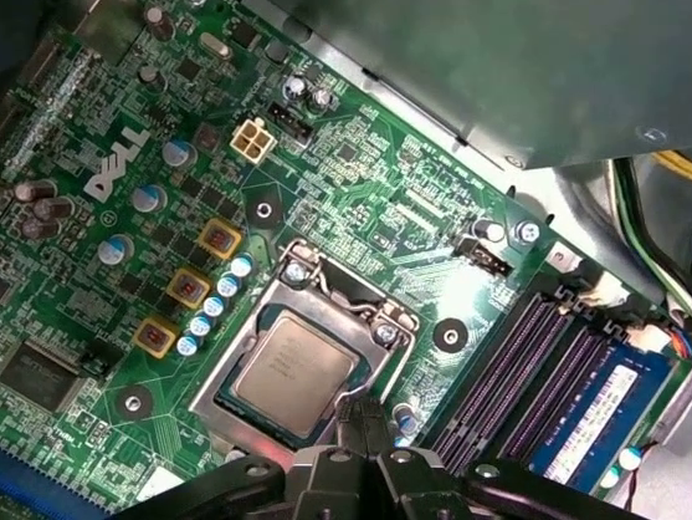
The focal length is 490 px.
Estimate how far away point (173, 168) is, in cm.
15.6
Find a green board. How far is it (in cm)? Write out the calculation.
Pixel: (373, 193)
Edges: (59, 481), (346, 82)
Span in pixels = √((346 − 59)² + (481 − 82)²) = 491 px
Actual span ≈ 15.9 cm
Distance from the camera = focal length × actual span ÷ span in pixels = 490 × 15.9 ÷ 491 = 15.9 cm
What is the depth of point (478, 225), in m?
0.162
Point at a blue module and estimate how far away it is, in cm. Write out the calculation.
Pixel: (621, 388)
Edges: (577, 397), (629, 435)
Span in pixels = √((629 − 577)² + (435 − 397)²) = 64 px
Actual span ≈ 1.9 cm
Distance from the camera = focal length × actual span ÷ span in pixels = 490 × 1.9 ÷ 64 = 14.5 cm
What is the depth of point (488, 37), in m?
0.103
